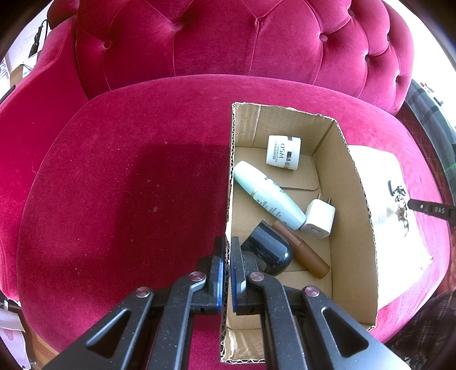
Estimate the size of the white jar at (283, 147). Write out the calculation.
Real size ≈ 4.1 cm
Edges: (281, 168), (285, 135)
Apparent size = √((285 - 281)² + (168 - 135)²) = 33 px
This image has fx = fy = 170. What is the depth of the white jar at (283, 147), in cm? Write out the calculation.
Distance from the camera = focal length × real size / apparent size = 170 × 4.1 / 33 = 21.1 cm
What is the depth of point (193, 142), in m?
0.252
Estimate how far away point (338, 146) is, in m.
0.174
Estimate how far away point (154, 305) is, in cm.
6.1
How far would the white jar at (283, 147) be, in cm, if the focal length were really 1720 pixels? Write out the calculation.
Distance from the camera = focal length × real size / apparent size = 1720 × 4.1 / 33 = 213.7 cm
